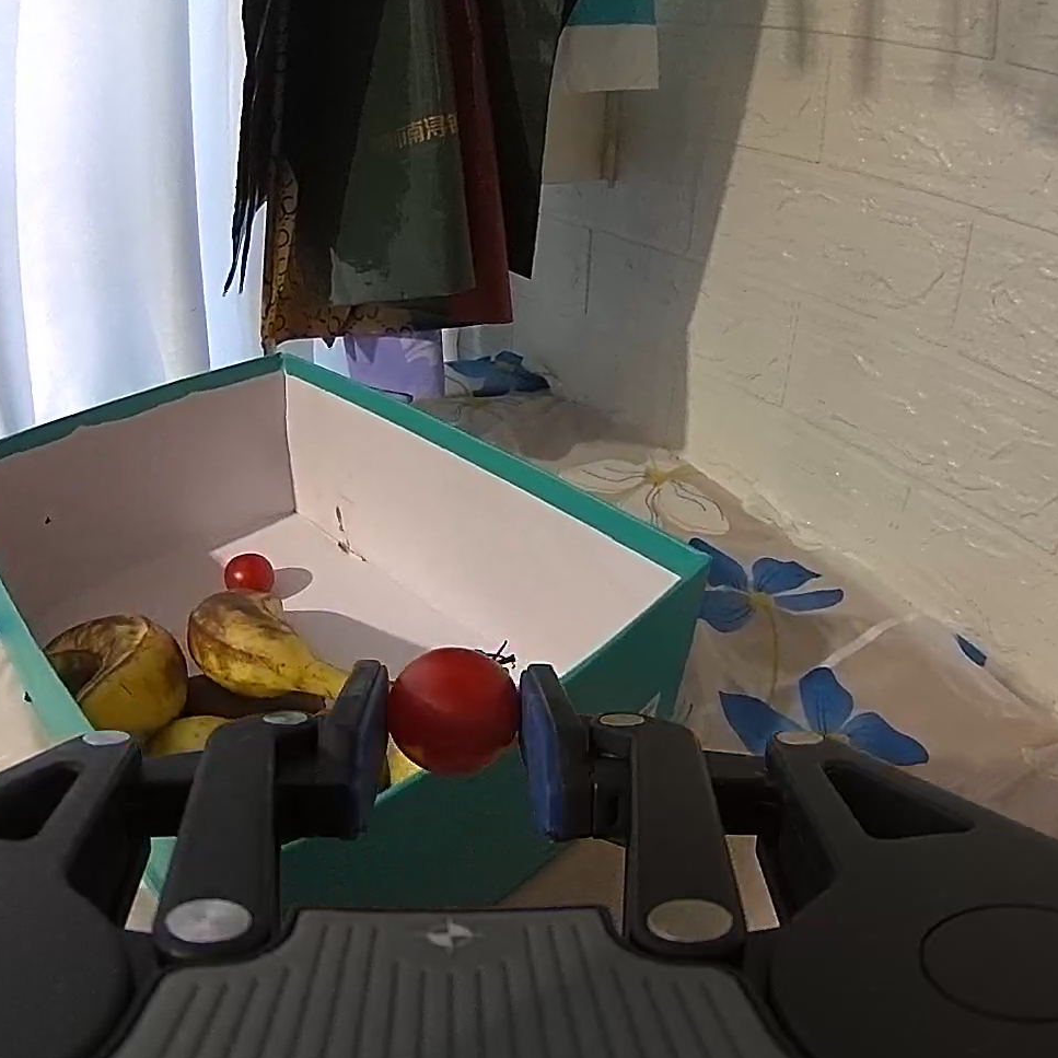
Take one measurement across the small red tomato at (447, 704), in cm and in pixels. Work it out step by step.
Physical size ≈ 2.0 cm
Endpoints: (410, 663), (495, 756)
Size in pixels = √((495 - 410)² + (756 - 663)²) = 126 px
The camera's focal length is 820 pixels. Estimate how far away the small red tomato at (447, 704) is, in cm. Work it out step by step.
Distance = focal length × physical size / size in pixels = 820 × 2.0 / 126 = 13.0 cm
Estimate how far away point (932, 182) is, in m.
0.348
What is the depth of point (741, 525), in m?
0.502
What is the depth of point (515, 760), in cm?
23.2
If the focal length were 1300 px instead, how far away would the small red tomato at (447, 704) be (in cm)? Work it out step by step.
Distance = focal length × physical size / size in pixels = 1300 × 2.0 / 126 = 20.6 cm
